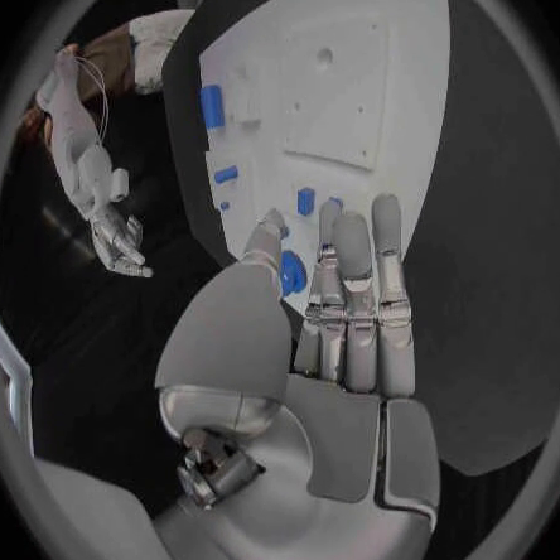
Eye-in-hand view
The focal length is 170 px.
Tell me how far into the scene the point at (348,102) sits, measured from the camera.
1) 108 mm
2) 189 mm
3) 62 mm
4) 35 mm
1) 108 mm
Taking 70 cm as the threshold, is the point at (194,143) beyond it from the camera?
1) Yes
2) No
2) No
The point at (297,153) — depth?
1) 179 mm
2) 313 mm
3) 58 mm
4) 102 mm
1) 179 mm
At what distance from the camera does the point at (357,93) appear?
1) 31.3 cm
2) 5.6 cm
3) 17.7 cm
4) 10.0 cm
4) 10.0 cm
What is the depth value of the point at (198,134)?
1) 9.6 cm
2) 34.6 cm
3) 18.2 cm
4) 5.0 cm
2) 34.6 cm
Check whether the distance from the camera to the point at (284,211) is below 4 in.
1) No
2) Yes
1) No
